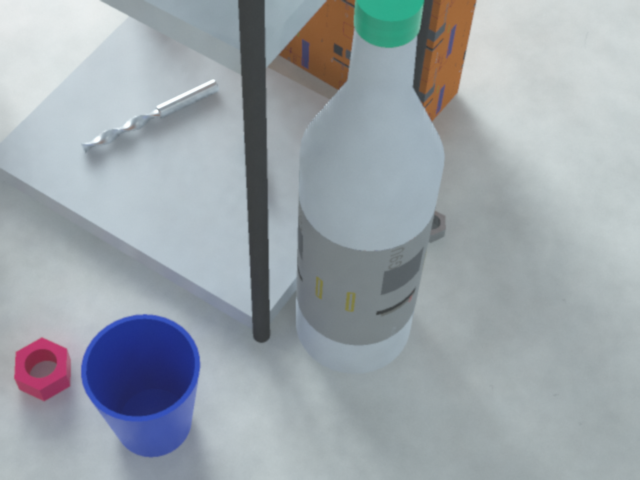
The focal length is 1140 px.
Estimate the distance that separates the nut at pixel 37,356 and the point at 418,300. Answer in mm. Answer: The Euclidean distance from the nut at pixel 37,356 to the point at 418,300 measures 251 millimetres.
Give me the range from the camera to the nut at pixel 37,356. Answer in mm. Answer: From the viewpoint of this photo, the nut at pixel 37,356 is 724 millimetres away.
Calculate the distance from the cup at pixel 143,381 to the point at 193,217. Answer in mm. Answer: The vector from the cup at pixel 143,381 to the point at 193,217 has a length of 124 millimetres.
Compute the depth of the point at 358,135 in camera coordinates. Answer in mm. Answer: The point at 358,135 is at a depth of 553 millimetres.
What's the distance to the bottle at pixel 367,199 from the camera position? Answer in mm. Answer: The z-distance from the camera to the bottle at pixel 367,199 is 572 millimetres.
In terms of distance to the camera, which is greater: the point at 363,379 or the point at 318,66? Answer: Of the point at 363,379 and the point at 318,66, the more remote from the camera is the point at 318,66.
